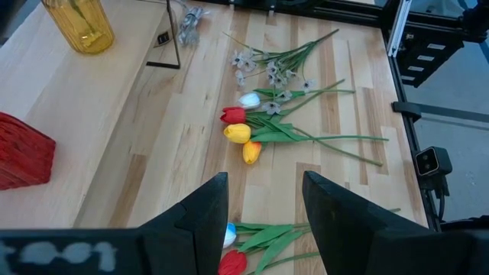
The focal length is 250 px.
Whether the green stem at [308, 255] is to the gripper's right. Answer yes or no. Answer: Yes.
tcp to the small white blossom at [270, 107] along the approach axis, how far
No need to be exact. Answer: Roughly 38 cm.
Is the small white blossom at [270, 107] positioned to the left or right of the gripper in this frame? Answer: Right.
remaining gripper advance to the small red vase at [26, 145]? No need to be exact. Answer: Roughly 12 cm.
Q: lateral offset of the small red vase at [26, 145] from the end effector's fingertips. No need to be exact. Answer: Left: 22 cm.
Compute the distance along the gripper's forward axis from the finger tips to the green stem at [308, 255]. No need to be exact. Answer: Roughly 20 cm.
What's the image-vertical offset of the green stem at [308, 255] from the gripper's line in the wrist camera? No need to be exact. Answer: Down: 24 cm.
